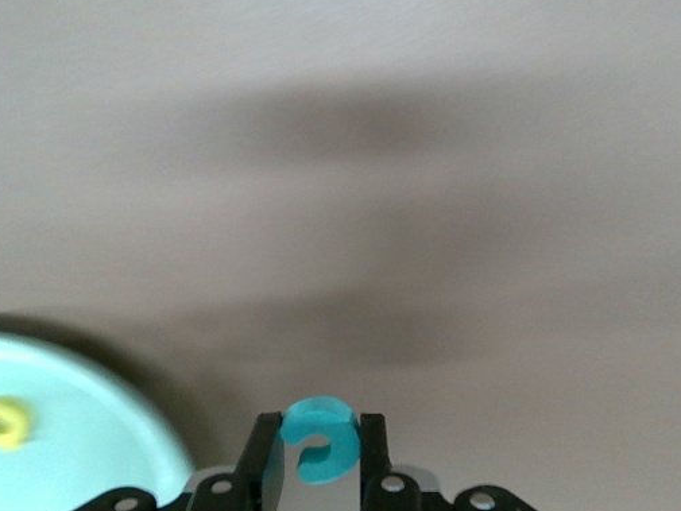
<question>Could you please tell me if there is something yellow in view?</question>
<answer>Yes, there is.</answer>
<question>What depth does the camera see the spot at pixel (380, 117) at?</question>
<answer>Depth: 8.3 inches.</answer>
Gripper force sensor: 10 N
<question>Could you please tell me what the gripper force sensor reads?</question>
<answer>10 N</answer>
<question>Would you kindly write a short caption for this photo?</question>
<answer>Gripper holding a small curved blue piece</answer>
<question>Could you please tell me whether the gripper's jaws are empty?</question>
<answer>No, they aren't.</answer>
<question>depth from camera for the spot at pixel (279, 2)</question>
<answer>Estimated at 7.7 inches.</answer>
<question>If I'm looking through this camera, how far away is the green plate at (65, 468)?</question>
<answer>Approximately 10.7 inches.</answer>
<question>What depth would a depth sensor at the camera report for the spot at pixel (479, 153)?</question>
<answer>About 8.5 inches from the camera.</answer>
